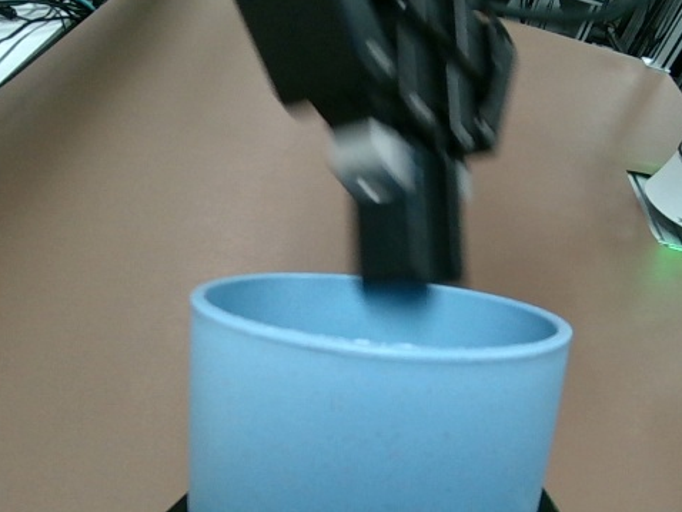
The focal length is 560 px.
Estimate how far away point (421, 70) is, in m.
0.173
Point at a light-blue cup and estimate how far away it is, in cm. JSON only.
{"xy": [370, 432], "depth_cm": 9.1}
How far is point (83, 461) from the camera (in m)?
0.410
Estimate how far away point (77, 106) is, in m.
0.702
